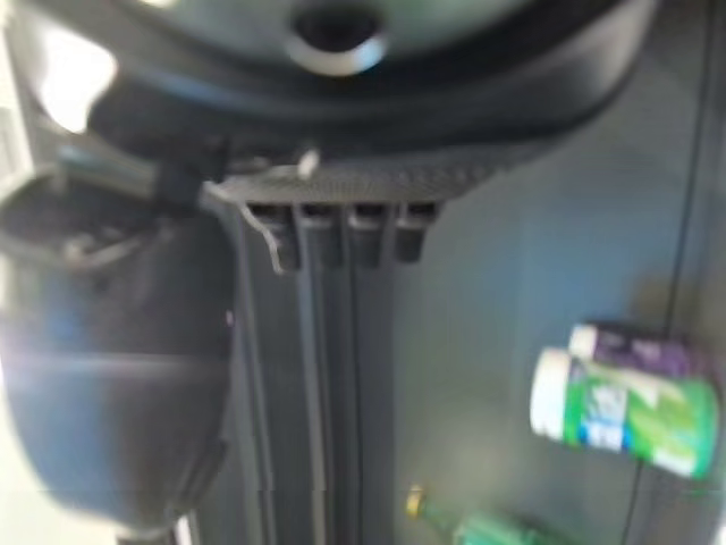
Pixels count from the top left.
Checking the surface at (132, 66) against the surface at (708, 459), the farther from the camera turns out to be the surface at (708, 459).
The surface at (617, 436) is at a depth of 25.5 cm.
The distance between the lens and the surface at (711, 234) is 25.9 cm.
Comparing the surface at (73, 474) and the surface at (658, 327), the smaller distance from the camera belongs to the surface at (73, 474).
